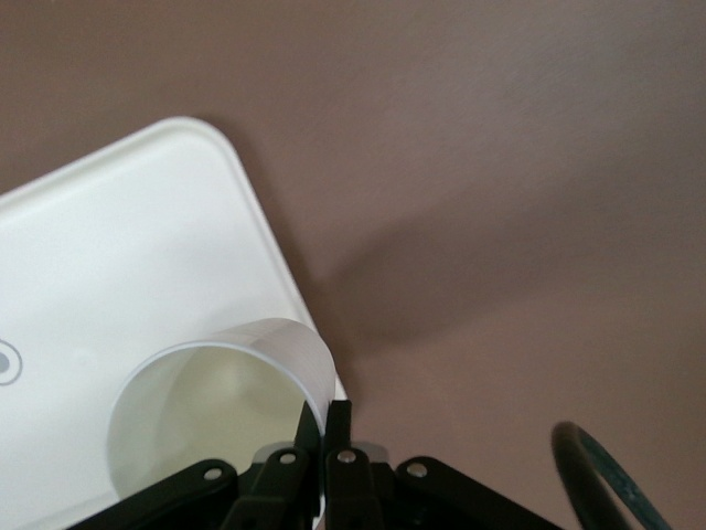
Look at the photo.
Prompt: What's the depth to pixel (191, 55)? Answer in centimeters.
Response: about 23.9 cm

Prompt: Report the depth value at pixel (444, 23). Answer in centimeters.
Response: about 23.4 cm

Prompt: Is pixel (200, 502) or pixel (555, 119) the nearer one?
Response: pixel (200, 502)

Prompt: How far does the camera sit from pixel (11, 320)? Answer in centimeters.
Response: about 26.2 cm

